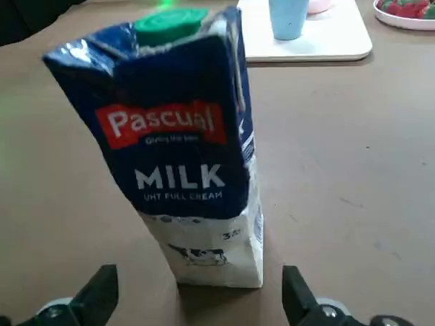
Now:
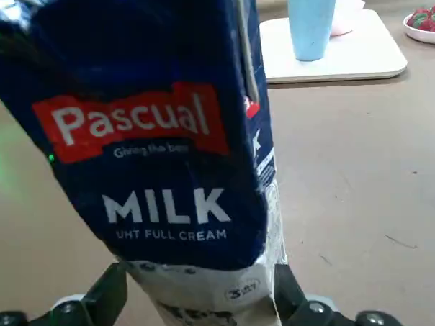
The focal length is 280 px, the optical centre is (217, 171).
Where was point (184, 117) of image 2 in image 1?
[197, 119]
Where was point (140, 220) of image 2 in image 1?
[162, 186]
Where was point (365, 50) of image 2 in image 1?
[338, 31]
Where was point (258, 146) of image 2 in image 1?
[242, 131]
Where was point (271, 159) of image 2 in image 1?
[252, 140]
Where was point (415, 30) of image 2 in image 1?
[383, 13]
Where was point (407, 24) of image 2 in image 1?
[377, 6]
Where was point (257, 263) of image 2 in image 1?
[242, 214]
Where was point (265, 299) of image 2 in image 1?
[246, 240]
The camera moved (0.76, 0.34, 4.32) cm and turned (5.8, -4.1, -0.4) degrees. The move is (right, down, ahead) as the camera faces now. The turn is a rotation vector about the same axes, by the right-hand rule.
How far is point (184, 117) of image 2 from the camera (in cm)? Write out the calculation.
In image 1: (197, 119)
Lens distortion: small
With the camera's turn undone = (197, 119) rotated by (-5.8, 4.1, 0.4) degrees = (217, 148)
Parallax in x = 217 - 184 = 33 px
Pixels from centre = 217 - 217 = 0 px
Depth = (focal length * move right - pixels from centre * move ahead) / parallax = (280 * 0.76 - 0 * 4.32) / 33 = (212.8 - 0) / 33 = 212.8 / 33 = 6.4 cm
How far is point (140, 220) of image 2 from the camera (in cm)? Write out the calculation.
In image 1: (162, 186)
Lens distortion: small
With the camera's turn undone = (162, 186) rotated by (-5.8, 4.1, 0.4) degrees = (182, 214)
Parallax in x = 182 - 140 = 42 px
Pixels from centre = 182 - 217 = -35 px
Depth = (focal length * move right - pixels from centre * move ahead) / parallax = (280 * 0.76 - (-35) * 4.32) / 42 = (212.8 - (-151.2)) / 42 = 364 / 42 = 8.7 cm
